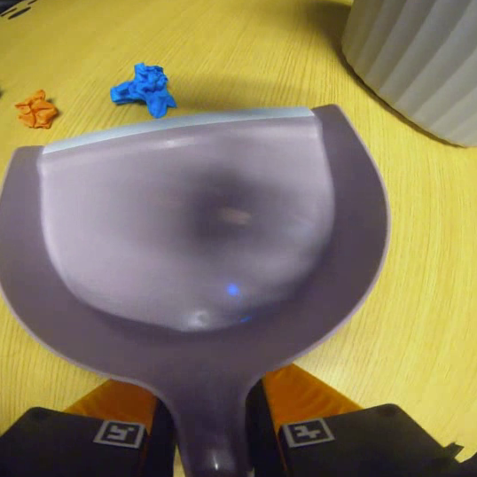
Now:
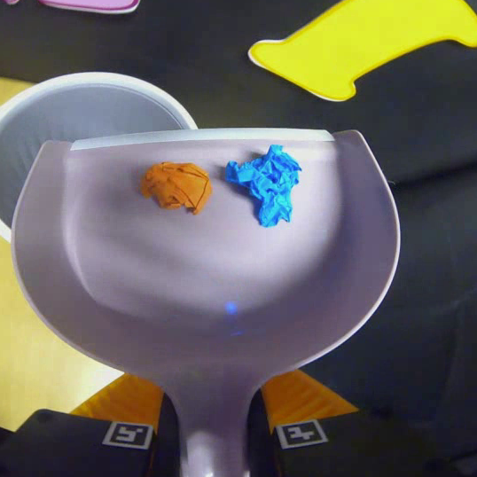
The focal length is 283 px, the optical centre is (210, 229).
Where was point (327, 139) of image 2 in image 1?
moved
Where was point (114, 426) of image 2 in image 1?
on the gripper
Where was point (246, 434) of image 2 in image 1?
on the gripper
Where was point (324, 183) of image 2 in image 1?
moved
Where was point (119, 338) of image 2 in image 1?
moved
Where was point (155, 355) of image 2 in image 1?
moved
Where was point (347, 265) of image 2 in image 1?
moved
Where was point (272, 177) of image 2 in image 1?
moved
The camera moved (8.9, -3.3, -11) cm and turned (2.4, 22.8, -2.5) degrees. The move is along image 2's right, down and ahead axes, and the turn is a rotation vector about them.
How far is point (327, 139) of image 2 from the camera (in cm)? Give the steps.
In image 1: it moved, so can't triangulate
Depth by eye ≈ 17.3 cm
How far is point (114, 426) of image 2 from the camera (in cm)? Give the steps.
In image 1: it moves with the camera, so can't triangulate
Depth by eye ≈ 6.2 cm
